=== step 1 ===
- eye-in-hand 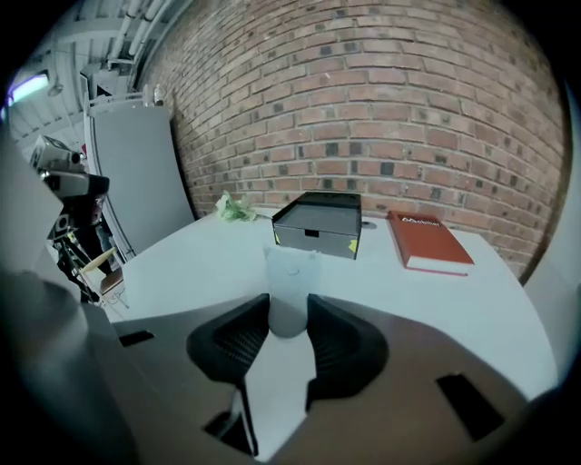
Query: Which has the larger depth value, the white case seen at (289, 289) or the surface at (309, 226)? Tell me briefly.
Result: The surface at (309, 226) lies farther out.
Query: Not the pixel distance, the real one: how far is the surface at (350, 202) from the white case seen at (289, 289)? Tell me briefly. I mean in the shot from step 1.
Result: It comes to 13.6 inches.
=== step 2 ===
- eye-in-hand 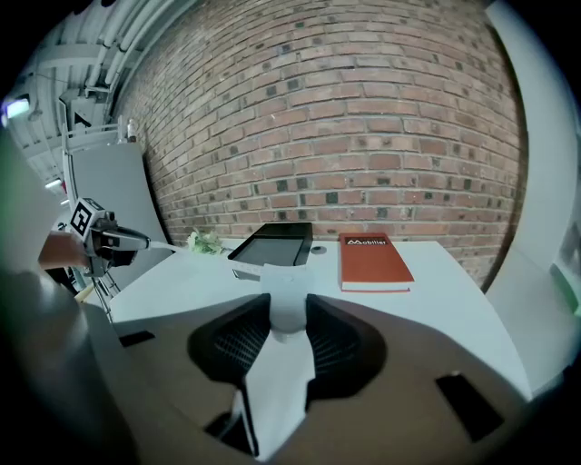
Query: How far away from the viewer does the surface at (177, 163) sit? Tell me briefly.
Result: 23.7 inches.
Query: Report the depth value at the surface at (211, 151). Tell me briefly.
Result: Approximately 20.4 inches.
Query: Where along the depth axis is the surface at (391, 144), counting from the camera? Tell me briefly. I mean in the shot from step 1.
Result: Estimated at 12.7 inches.
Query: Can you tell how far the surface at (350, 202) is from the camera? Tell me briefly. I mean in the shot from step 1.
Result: It's roughly 14.9 inches from the lens.
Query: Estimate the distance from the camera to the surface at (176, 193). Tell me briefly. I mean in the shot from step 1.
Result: Roughly 30.2 inches from the viewpoint.
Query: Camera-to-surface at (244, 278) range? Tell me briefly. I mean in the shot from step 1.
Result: Looks like 10.6 inches.
